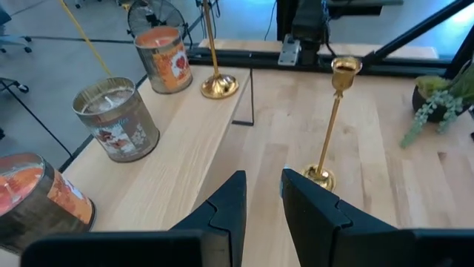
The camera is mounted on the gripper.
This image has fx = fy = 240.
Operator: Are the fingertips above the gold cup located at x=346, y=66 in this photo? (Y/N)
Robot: N.
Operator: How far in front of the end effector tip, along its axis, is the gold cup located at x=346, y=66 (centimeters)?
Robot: The approach depth from the fingertips to the gold cup located at x=346, y=66 is about 19.4 cm.
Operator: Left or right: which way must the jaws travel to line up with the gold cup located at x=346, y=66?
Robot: Horizontally, the gold cup located at x=346, y=66 is offset from the gripper to the right.
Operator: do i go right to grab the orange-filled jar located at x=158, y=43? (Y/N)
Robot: N
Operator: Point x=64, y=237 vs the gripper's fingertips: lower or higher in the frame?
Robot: In the frame, point x=64, y=237 appears lower than the gripper's fingertips.
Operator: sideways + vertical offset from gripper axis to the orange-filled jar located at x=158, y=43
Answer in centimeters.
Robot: To line the gripper up with the orange-filled jar located at x=158, y=43 in its own frame, it should move 14.1 cm left and 6.4 cm up.
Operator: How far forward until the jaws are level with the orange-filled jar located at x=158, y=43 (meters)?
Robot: The axial distance from the jaws to the orange-filled jar located at x=158, y=43 is 0.317 m.
